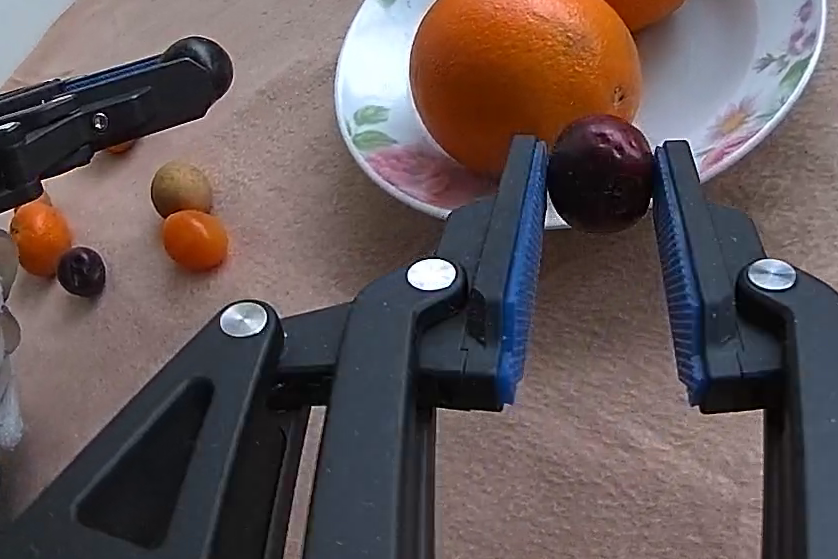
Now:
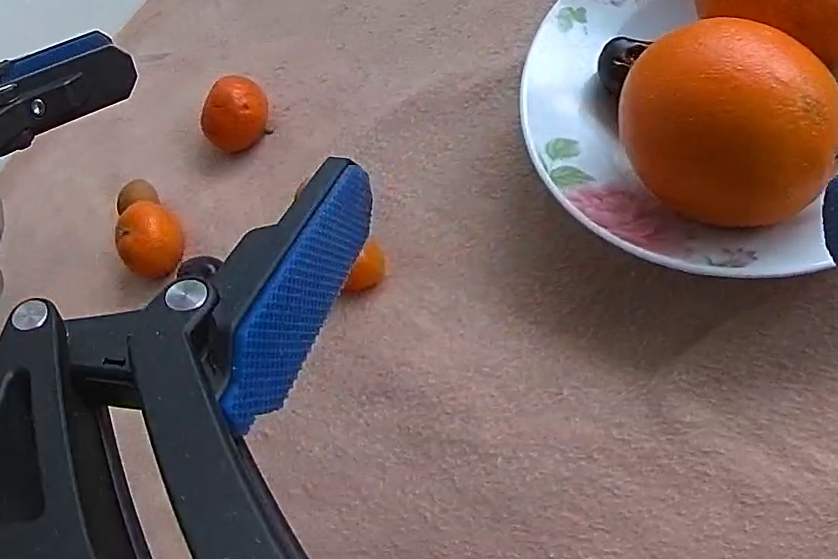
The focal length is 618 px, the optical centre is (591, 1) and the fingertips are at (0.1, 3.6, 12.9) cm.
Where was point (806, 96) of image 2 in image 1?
[569, 31]
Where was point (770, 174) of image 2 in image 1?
[536, 117]
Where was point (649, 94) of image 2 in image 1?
[423, 48]
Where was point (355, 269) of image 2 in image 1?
[200, 249]
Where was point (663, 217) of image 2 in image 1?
[455, 174]
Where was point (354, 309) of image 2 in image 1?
[200, 288]
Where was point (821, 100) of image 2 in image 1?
[589, 36]
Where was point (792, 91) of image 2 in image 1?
[553, 27]
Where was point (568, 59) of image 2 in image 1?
[389, 33]
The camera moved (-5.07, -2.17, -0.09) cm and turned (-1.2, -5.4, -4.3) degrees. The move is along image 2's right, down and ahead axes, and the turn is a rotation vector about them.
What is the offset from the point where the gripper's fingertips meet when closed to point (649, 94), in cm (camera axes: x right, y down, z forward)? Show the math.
In image 1: (423, 48)
Lens distortion: small
Without the rotation = (423, 48) rotated by (1.2, 5.4, 4.3) degrees = (482, 24)
Parallax in x = 482 − 649 = -167 px
Pixels from centre = 482 − 591 = -109 px
Depth = (focal length × move right − pixels from centre × move ahead) / parallax = (618 × (-5.07) − (-109) × (-0.09)) / (-167) = (-3133.26 − 9.81) / (-167) = -3143.07 / (-167) = 18.8 cm
Right of the camera = (x − centre x) × depth / focal length = (649 − 591) × 18.8 / 618 = 1.8 cm
Down from the camera = (y − centre y) × depth / focal length = (94 − 1) × 18.8 / 618 = 2.8 cm
Offset = (right, down, depth) − fingertips = (1.8, 2.8, 18.8) − (0.1, 3.6, 12.9) = (1.7, -0.8, 5.9) cm
Between the fingers? no
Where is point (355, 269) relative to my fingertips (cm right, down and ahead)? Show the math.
In image 1: (200, 249)
Lens distortion: too large to triangulate
Depth by eye ≈ 20.5 cm
Right of the camera ≈ -8.9 cm
Down from the camera ≈ 10.1 cm
Offset = (right, down, depth) − fingertips = (-8.9, 10.1, 20.5) − (0.1, 3.6, 12.9) = (-9.0, 6.5, 7.6) cm
Between the fingers? no
